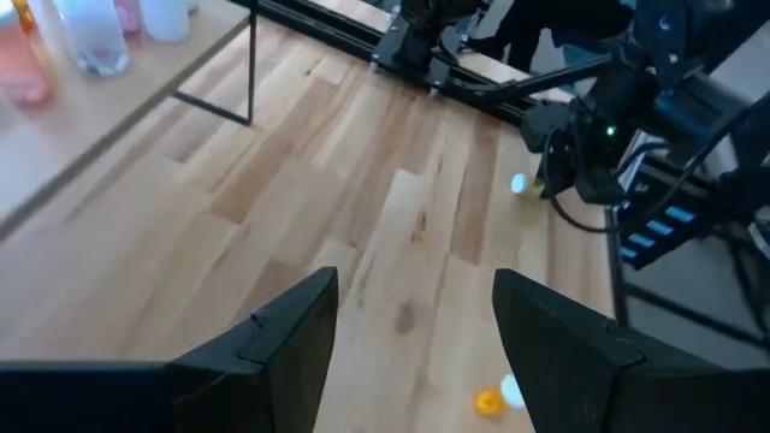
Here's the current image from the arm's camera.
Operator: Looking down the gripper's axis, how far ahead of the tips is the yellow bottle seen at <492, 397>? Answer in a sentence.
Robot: In the gripper's forward direction, the gap from the tips to the yellow bottle seen at <492, 397> measures 190 mm.
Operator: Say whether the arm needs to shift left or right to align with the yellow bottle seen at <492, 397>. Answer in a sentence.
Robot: Relative to the end effector, the yellow bottle seen at <492, 397> falls on the right.
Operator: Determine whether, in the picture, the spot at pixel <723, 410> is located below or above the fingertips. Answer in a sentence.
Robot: The spot at pixel <723, 410> appears below the fingertips in the picture.
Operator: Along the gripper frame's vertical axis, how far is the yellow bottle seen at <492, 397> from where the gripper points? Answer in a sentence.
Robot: Viewed through the wrist-mounted camera, the yellow bottle seen at <492, 397> is displaced vertically from the gripper's boresight by 227 mm down.
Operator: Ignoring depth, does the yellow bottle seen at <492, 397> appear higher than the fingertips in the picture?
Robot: No.
